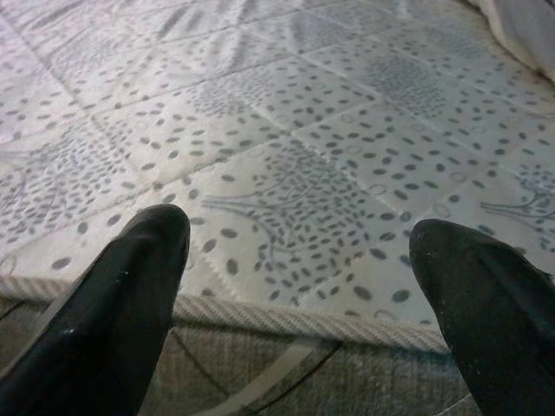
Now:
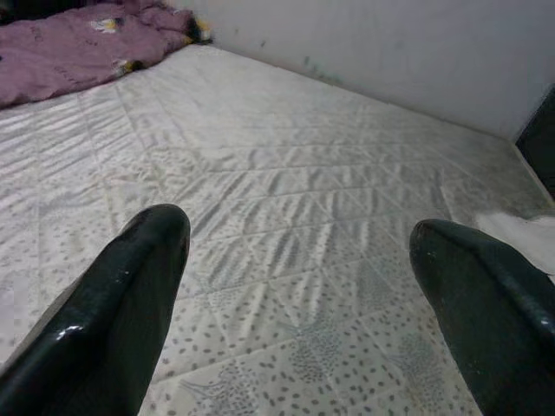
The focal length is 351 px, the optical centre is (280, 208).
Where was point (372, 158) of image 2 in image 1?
out of view
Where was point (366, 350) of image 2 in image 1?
[315, 77]
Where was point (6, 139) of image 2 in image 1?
out of view
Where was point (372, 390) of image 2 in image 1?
[330, 109]
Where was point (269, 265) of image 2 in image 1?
[157, 33]
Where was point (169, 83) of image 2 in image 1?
out of view
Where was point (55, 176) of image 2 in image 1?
out of view
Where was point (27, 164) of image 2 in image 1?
out of view
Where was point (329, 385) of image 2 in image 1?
[257, 114]
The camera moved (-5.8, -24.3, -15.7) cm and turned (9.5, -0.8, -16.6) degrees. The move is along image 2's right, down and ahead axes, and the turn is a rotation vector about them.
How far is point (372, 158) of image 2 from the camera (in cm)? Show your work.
Match in image 1: out of view, so can't triangulate
Depth ~ 94.6 cm
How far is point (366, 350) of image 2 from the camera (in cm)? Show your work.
Match in image 1: (315, 77)
Lens distortion: small
With the camera's turn undone = (315, 77) rotated by (-9.5, 0.8, 16.6) degrees = (345, 154)
Disparity in y = 154 - 350 = -196 px
Pixels from centre = 154 - 208 = -54 px
Depth = (focal length * move down - pixels from centre * move ahead) / disparity = (351 * (-24.3) - (-54) * (-15.7)) / (-196) = (-8529.3 - 847.8) / (-196) = -9377.1 / (-196) = 47.8 cm
